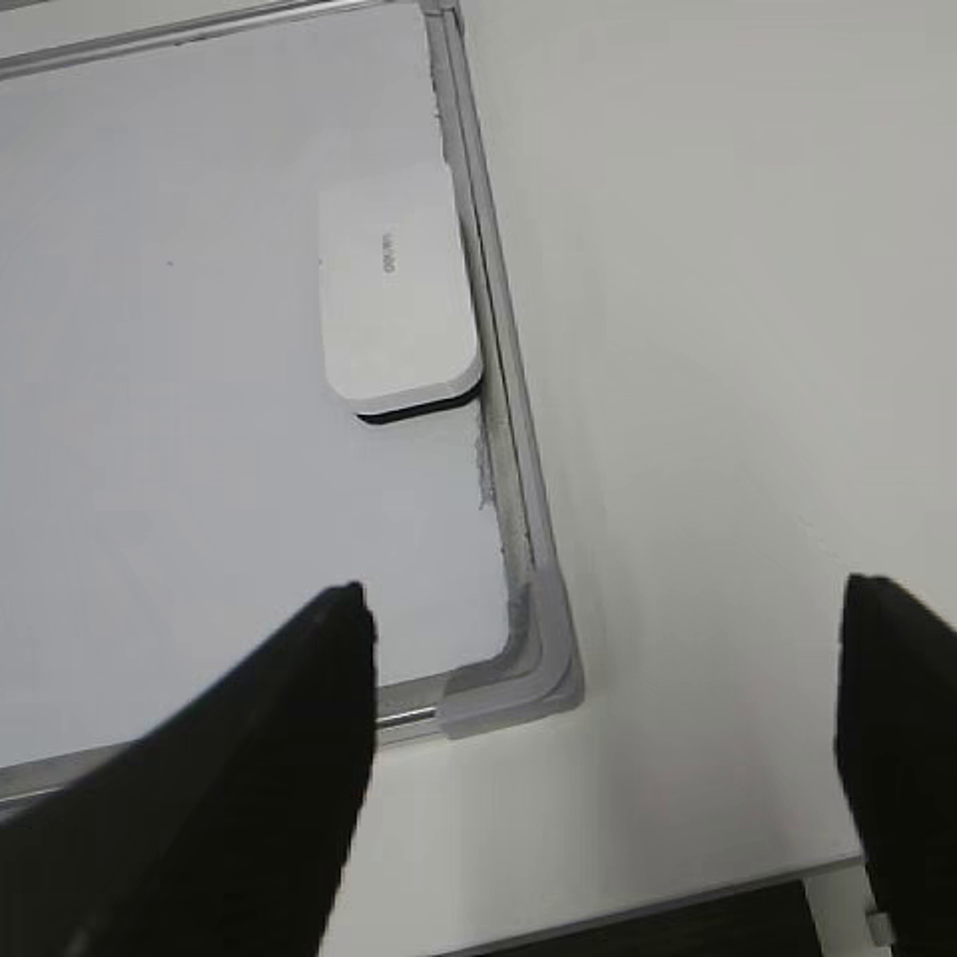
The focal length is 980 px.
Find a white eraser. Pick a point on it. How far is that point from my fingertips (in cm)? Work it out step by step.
Where the fingertips would meet: at (601, 647), depth ≈ 12.1 cm
White eraser: at (399, 333), depth ≈ 38.1 cm
Ahead = object depth - fingertip depth = 38.1 - 12.1 = 26.0 cm
Right of the fingertips ≈ -8.1 cm
Down from the fingertips ≈ -6.8 cm
Straight-line distance = √(ahead² + right² + down²) = √(26.0² + (-8.1)² + (-6.8)²) = 28.1 cm
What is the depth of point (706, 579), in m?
0.342
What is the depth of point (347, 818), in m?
0.110
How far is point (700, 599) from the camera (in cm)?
33.8
